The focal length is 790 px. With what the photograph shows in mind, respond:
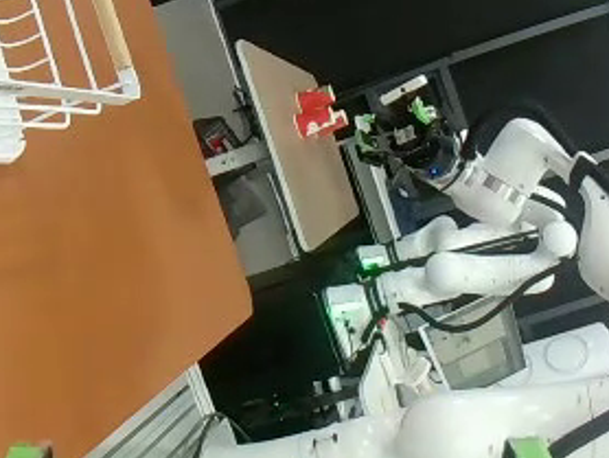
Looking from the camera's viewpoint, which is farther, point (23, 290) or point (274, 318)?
point (274, 318)

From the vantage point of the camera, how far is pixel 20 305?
62.6cm

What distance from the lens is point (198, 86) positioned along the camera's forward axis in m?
3.948

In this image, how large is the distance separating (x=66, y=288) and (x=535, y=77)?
4.532m

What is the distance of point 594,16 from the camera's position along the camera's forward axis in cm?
467.2

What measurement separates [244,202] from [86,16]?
5.981ft

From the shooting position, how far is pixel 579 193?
114.6 cm

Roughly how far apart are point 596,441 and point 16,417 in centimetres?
73.6

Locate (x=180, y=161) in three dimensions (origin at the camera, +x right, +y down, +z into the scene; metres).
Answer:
(-0.176, -0.097, 1.124)

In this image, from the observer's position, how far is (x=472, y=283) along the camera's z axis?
2.091 m

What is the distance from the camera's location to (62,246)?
0.727 meters

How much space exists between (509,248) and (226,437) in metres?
1.231

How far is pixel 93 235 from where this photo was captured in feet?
2.615

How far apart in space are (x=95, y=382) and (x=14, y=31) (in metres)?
0.361

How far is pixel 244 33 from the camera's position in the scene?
499.3 cm

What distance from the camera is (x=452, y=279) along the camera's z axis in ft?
6.864

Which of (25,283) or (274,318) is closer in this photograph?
(25,283)

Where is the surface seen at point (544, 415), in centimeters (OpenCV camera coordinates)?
(30.3, 23.3, 95.3)

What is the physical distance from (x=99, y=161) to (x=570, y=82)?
14.558 ft

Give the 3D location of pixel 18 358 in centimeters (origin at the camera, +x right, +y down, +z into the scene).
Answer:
(-22.7, 10.3, 60.0)
